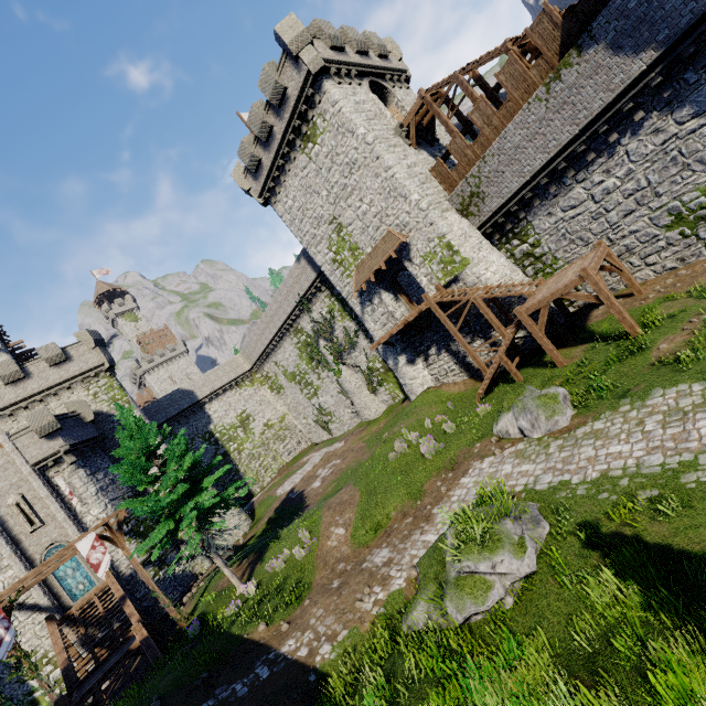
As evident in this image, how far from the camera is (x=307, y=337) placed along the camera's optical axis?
123 ft

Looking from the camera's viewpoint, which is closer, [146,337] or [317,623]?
[317,623]

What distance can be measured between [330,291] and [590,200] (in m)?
20.6

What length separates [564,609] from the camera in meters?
6.70

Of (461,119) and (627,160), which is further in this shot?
(461,119)

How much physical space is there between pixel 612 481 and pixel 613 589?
329cm

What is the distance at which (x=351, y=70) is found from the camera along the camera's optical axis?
71.4 feet

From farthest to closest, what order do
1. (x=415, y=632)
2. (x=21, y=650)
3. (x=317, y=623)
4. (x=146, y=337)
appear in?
(x=146, y=337) > (x=21, y=650) > (x=317, y=623) > (x=415, y=632)

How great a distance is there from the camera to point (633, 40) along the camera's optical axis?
1249 cm

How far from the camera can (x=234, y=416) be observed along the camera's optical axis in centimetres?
4447

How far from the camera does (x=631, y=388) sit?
1107 centimetres

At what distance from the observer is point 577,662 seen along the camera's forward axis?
5.63 metres

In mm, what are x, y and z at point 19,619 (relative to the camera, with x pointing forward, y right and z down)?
(21203, -20044, 16002)

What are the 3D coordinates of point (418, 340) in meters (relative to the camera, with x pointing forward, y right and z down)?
(25.41, 4.72, -0.91)

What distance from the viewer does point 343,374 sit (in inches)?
1395

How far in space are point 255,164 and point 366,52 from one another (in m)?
10.4

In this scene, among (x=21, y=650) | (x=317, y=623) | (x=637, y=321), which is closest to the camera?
(x=317, y=623)

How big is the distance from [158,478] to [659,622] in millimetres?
19726

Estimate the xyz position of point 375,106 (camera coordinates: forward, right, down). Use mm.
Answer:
(22094, 1415, -15431)

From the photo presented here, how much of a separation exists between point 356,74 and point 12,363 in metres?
33.5

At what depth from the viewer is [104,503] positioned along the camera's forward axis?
25562 millimetres

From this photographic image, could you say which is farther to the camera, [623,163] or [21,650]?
[21,650]

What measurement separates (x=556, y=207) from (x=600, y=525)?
15.8m
